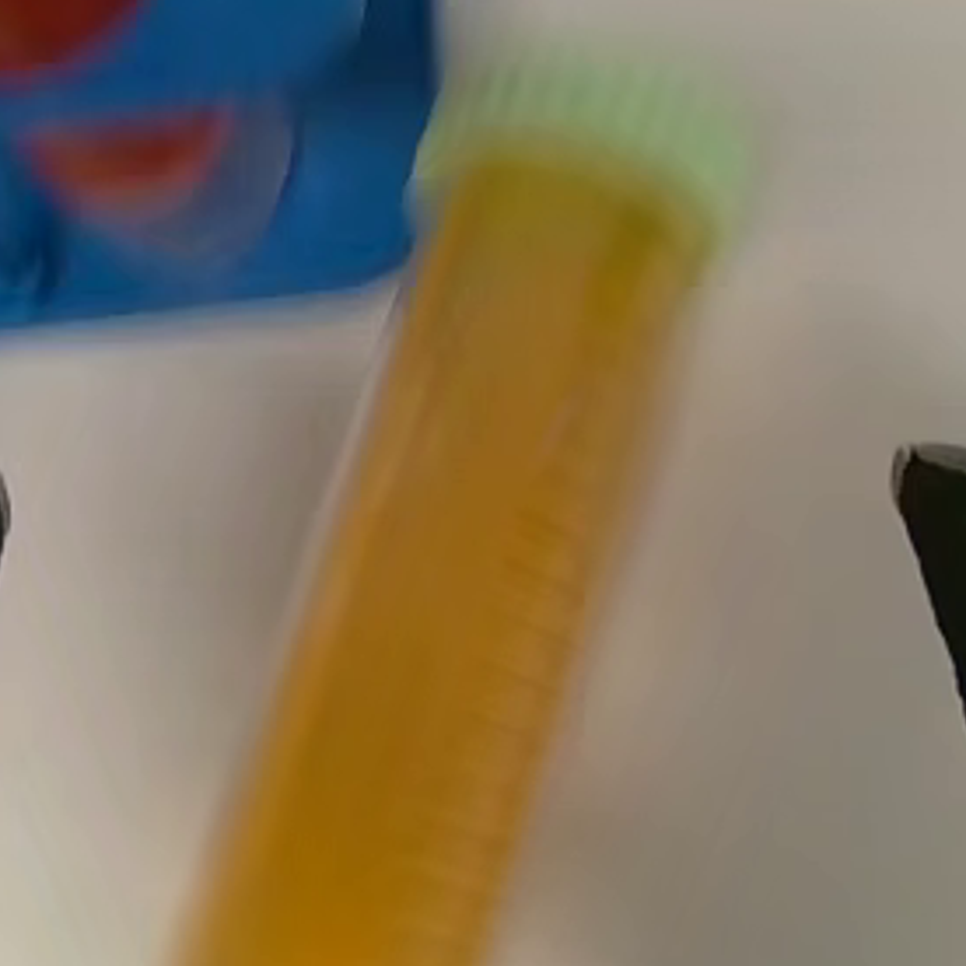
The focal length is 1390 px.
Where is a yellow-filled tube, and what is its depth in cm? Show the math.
Pixel: (449, 565)
Endpoints: (329, 533), (592, 618)
Apparent span = √((592 − 329)² + (618 − 533)²) = 276 px
True span ≈ 2.8 cm
Distance from the camera = focal length × true span / apparent span = 1390 × 2.8 / 276 = 14.1 cm
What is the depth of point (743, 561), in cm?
15.0
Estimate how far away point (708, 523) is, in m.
0.152
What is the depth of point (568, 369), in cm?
13.8
